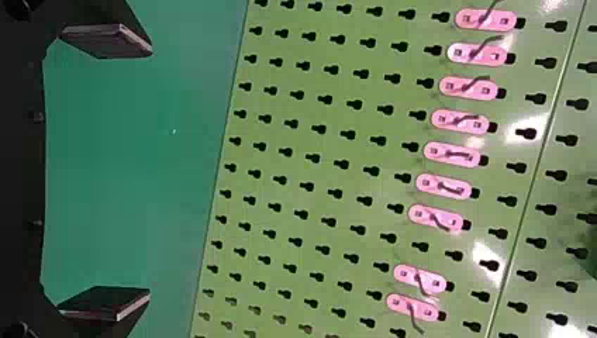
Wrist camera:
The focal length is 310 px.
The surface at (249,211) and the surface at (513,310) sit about 46.6 centimetres from each other.
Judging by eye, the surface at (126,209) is 39.7 centimetres from the camera.
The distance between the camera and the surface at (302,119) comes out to 55.0 centimetres.
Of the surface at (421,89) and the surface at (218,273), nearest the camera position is the surface at (421,89).
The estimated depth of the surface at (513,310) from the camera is 46.7 centimetres.
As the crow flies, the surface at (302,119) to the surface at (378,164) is 15.6 centimetres.
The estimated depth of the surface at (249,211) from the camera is 58.8 centimetres.
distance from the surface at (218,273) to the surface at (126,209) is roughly 27.8 centimetres
